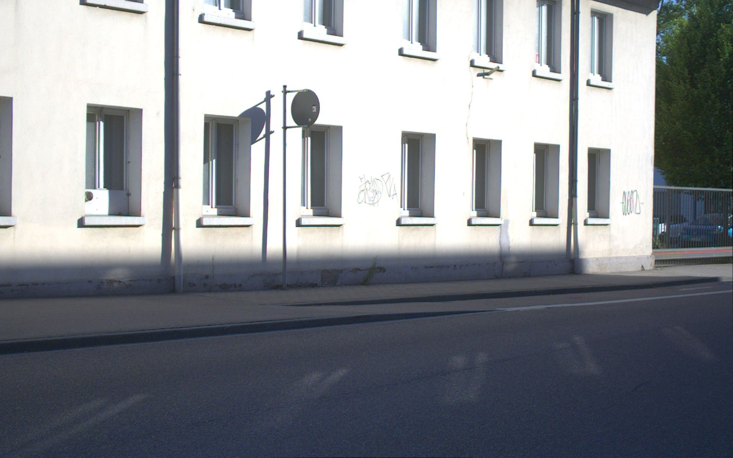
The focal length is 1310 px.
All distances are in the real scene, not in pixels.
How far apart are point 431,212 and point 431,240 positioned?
0.66 meters

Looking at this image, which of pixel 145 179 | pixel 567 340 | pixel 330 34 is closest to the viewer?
pixel 567 340

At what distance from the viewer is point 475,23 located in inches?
972

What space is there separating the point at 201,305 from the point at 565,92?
41.3 ft

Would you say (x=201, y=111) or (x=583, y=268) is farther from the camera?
(x=583, y=268)

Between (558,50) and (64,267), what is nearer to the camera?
(64,267)

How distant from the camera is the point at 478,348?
1447cm

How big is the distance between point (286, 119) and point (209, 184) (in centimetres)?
197

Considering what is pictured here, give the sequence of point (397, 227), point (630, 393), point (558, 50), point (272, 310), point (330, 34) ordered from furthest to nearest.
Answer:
1. point (558, 50)
2. point (397, 227)
3. point (330, 34)
4. point (272, 310)
5. point (630, 393)

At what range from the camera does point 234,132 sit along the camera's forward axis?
2069 cm

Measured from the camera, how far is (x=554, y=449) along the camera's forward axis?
28.5 ft

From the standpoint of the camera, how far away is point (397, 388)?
1114 centimetres

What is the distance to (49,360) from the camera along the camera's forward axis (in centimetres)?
1204

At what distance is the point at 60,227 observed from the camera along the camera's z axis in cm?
1750

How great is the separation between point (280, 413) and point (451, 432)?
4.38 ft

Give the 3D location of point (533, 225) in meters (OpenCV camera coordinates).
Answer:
(3.43, 0.03, 26.45)

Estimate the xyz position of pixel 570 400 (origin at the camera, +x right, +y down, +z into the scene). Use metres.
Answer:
(1.71, 1.45, 10.80)

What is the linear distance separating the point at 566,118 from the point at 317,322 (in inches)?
514

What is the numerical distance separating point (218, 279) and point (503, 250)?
25.5 feet

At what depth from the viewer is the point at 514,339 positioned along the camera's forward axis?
15.1 metres

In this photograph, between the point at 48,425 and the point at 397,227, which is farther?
the point at 397,227

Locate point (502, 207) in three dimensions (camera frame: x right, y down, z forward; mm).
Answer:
(2755, -329, 25995)

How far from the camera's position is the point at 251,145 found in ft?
67.5
